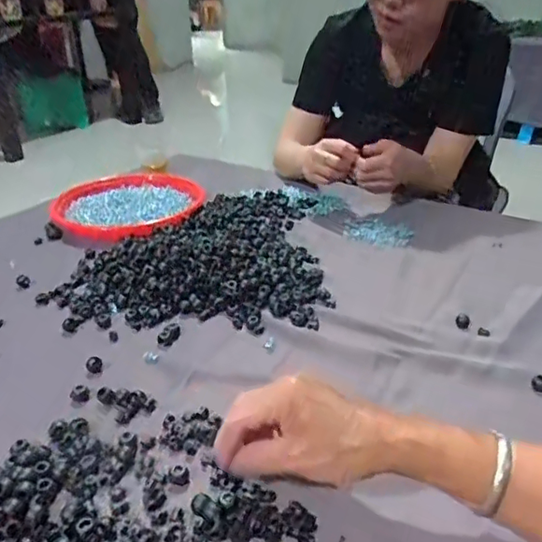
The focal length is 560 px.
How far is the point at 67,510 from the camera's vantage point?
404 mm

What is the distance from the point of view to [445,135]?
1.08m

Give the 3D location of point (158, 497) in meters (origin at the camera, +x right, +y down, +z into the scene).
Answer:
(-0.084, 0.169, 0.418)

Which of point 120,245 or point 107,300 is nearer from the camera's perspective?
point 107,300

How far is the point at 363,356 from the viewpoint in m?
0.56

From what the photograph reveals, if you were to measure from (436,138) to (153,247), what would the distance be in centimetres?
65.1

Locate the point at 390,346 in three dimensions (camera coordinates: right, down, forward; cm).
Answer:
(12.1, 7.7, 57.3)

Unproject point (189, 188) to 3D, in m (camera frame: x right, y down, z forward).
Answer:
(-0.133, -0.135, 0.914)

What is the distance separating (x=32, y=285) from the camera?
2.277 feet

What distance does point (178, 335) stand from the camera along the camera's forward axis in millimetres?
603

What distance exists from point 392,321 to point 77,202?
53.3 cm

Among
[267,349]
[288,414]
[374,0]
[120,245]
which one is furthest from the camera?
[374,0]

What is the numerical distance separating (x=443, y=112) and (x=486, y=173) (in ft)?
0.63

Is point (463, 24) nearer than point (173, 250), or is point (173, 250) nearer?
point (173, 250)

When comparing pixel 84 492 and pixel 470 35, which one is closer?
pixel 84 492

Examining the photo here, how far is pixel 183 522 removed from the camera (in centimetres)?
39.8

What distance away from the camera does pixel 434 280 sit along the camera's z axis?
2.455ft

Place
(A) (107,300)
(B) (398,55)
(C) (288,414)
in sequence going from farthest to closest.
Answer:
(B) (398,55)
(A) (107,300)
(C) (288,414)

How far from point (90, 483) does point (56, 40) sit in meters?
2.60

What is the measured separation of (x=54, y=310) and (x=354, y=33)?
0.67 metres

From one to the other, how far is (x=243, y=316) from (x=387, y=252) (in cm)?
24.5

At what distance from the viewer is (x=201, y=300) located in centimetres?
64.0

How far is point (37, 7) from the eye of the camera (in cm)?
238.1
